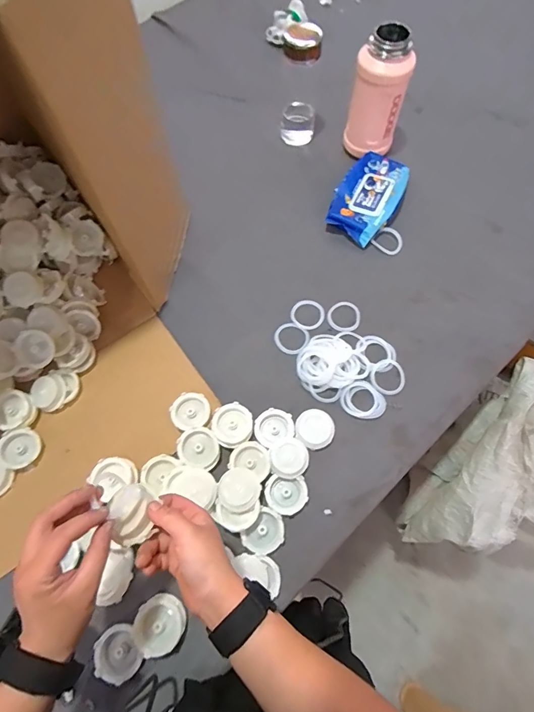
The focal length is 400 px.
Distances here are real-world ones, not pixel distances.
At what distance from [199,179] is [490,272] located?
58.3 centimetres

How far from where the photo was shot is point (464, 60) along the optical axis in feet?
3.261

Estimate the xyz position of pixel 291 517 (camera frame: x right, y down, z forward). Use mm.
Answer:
(35, 228, 561)

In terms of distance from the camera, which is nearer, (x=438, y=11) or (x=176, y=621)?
(x=176, y=621)

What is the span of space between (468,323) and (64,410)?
68.2 centimetres

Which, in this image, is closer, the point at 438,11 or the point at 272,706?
the point at 272,706

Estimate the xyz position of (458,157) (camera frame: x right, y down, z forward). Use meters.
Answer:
(0.418, -0.432, 0.869)

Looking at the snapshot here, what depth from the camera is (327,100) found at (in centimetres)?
91.2

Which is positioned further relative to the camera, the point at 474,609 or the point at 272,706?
the point at 474,609

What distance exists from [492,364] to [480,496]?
28.2 cm

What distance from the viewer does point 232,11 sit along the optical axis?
3.518ft

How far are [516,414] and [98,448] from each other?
28.45 inches

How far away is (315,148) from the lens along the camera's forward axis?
0.876 metres

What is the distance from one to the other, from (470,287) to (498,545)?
50.0 cm

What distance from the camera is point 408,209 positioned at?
0.792m

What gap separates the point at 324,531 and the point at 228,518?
0.444 ft

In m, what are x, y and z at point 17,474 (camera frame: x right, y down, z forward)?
(-0.368, 0.175, 0.588)

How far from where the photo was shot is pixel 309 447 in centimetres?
60.0

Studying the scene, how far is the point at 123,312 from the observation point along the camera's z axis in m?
0.705

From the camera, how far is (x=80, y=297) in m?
0.677

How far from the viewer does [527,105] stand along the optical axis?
3.056 ft

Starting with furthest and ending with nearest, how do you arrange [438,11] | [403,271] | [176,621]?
[438,11]
[403,271]
[176,621]

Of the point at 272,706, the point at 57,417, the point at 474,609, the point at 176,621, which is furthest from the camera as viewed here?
the point at 474,609
